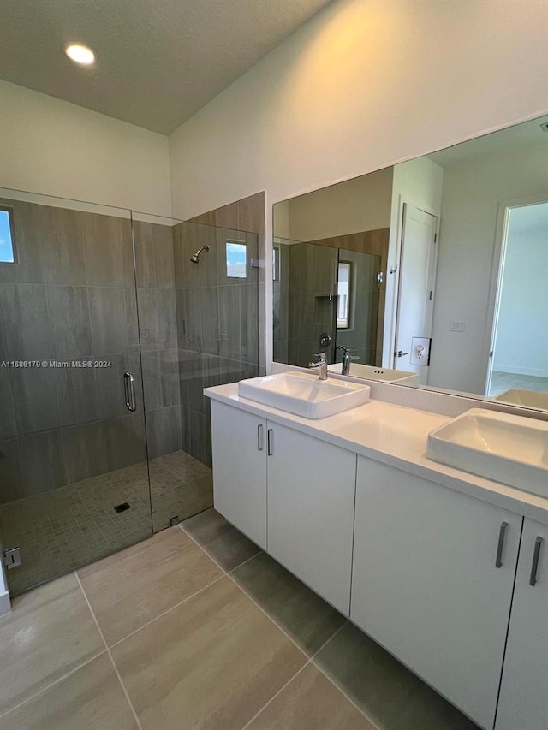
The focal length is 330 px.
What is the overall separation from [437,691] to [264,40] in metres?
2.98

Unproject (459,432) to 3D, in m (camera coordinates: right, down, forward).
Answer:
(0.65, 0.24, 1.16)

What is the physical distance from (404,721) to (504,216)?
6.19 ft

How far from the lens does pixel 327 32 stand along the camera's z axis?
5.33 feet

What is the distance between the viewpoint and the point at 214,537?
6.72 feet

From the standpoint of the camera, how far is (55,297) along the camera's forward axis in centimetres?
240

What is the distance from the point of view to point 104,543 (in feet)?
6.48

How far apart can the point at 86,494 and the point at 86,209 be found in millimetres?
2122

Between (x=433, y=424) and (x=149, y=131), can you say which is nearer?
(x=433, y=424)

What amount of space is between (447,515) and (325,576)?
0.66m

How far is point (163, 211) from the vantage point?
9.68 ft

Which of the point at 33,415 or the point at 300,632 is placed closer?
the point at 300,632

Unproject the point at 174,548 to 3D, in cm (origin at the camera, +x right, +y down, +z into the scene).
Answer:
(-59, 108, 195)

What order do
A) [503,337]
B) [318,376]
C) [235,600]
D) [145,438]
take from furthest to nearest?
[145,438] > [318,376] > [235,600] > [503,337]

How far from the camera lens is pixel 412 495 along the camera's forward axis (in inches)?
41.5

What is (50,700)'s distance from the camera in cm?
120

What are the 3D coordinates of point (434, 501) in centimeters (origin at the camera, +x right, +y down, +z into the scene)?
(48, 41, 100)

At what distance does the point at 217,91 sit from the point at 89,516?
9.84 ft

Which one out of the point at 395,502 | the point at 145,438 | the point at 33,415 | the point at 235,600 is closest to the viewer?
the point at 395,502

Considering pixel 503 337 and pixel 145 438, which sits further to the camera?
pixel 145 438

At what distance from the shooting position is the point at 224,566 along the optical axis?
1.82 m

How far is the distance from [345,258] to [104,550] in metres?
2.17

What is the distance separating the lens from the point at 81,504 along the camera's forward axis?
2.36 m
